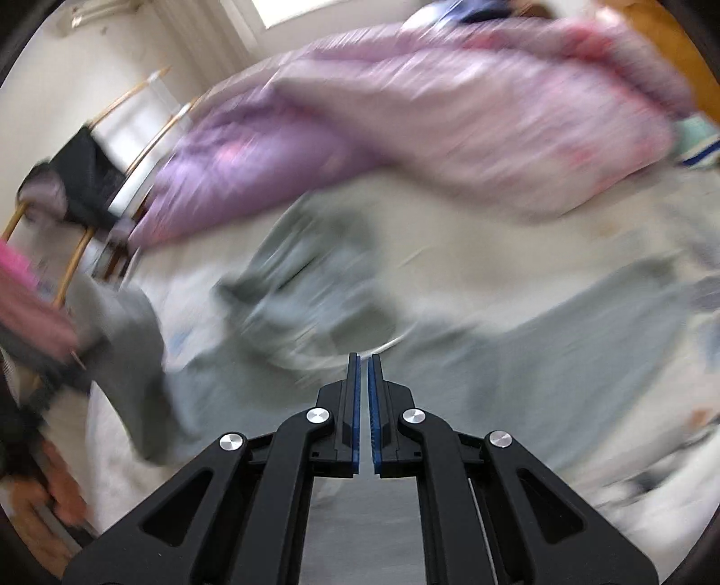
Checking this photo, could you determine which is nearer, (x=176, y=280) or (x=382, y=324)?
(x=382, y=324)

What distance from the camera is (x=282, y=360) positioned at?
0.37 metres

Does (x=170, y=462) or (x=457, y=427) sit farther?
(x=170, y=462)

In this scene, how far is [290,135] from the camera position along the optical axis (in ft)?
1.77

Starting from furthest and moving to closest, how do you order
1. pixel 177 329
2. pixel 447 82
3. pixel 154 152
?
pixel 154 152, pixel 177 329, pixel 447 82

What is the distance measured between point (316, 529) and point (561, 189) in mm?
604

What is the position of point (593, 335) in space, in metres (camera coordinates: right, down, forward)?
(0.308, 0.056, 0.267)

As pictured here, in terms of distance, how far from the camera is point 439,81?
0.39 meters

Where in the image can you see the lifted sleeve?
(131, 338)

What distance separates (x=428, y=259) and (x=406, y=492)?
0.32 meters

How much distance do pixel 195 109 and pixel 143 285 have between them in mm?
817

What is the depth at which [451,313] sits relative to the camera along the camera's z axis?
34.9 cm

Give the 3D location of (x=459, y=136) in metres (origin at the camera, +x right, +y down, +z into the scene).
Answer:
(0.168, -0.265, 0.395)

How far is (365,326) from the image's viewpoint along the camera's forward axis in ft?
1.21

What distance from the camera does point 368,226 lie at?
45.9cm

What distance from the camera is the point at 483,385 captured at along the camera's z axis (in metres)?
0.29

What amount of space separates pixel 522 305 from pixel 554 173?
22.8 centimetres

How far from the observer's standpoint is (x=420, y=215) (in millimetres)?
439
